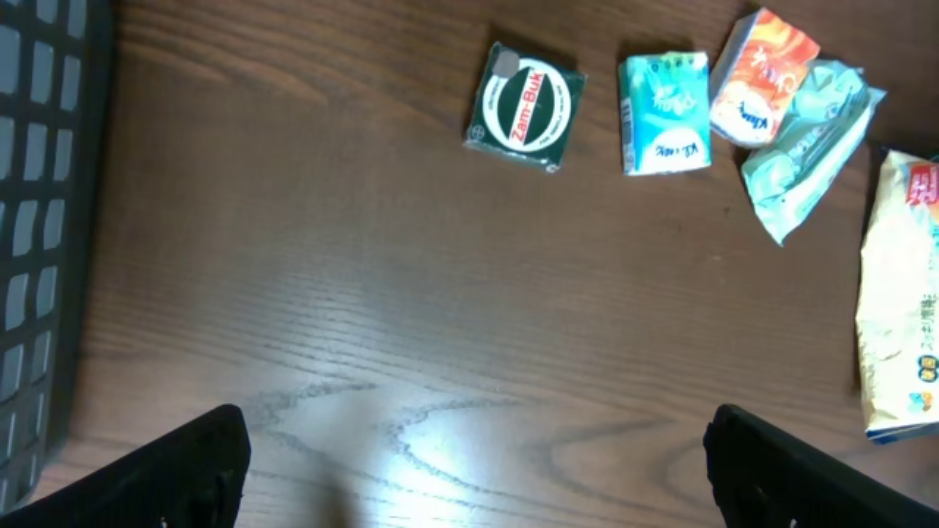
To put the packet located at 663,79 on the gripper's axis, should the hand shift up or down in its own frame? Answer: up
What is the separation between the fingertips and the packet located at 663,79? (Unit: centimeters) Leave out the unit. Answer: 28.0
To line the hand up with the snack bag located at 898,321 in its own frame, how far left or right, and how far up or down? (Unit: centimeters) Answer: right: 32.6 and down: 12.5
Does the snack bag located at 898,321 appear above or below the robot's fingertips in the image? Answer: above
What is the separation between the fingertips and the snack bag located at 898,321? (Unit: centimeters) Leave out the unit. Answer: 42.1
